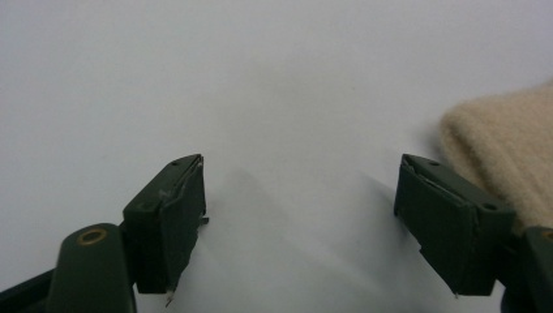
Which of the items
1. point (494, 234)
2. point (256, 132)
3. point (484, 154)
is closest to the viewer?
point (494, 234)

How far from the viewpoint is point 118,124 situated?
0.130m

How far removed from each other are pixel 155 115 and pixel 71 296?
0.323 ft

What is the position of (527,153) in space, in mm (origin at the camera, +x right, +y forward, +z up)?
(85, 95, 1)

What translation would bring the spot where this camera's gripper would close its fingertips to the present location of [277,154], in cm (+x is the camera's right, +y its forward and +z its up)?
(-0.8, 0.8, 0.7)

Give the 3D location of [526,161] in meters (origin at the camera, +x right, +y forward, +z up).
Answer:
(0.084, 0.094, -0.002)

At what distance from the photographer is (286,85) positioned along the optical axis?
0.456 feet

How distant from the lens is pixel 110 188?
0.115 m

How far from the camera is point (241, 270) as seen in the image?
9.9cm

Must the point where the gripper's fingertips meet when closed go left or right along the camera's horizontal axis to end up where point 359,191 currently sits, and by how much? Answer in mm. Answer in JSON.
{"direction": "right", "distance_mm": 24}

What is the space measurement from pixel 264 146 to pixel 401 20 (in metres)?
0.114

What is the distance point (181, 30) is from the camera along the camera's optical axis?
0.160m

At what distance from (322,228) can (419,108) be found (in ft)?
0.244

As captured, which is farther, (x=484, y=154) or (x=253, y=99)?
(x=253, y=99)

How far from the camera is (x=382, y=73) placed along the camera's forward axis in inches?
5.59

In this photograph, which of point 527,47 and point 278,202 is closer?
point 278,202

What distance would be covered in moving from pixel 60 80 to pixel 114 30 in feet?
0.134

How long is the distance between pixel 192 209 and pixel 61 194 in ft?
0.234

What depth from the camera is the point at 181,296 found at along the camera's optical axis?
9.5 cm

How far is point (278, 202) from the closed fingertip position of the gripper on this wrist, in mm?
14

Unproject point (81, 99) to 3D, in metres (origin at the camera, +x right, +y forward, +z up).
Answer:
(-0.094, 0.137, 0.027)

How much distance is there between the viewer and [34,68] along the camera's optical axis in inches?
5.78

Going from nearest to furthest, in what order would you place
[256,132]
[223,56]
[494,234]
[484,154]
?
[494,234] < [484,154] < [256,132] < [223,56]

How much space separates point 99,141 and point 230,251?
7.8 centimetres

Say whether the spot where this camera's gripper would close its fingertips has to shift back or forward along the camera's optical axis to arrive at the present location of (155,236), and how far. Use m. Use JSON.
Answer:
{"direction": "back", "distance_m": 0.051}

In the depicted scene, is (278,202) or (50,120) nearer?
(278,202)

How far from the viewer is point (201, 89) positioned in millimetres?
139
